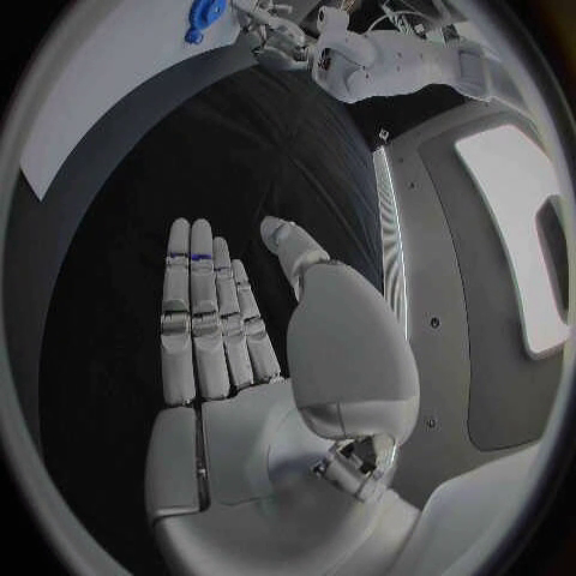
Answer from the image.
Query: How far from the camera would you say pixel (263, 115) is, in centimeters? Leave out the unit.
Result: 71.6
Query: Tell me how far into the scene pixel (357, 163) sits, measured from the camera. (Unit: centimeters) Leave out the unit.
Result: 146.8
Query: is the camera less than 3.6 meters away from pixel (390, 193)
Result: yes
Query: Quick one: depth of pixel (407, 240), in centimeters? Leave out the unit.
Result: 139.8
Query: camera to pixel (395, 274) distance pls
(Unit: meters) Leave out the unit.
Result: 1.373
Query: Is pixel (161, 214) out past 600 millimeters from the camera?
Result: no
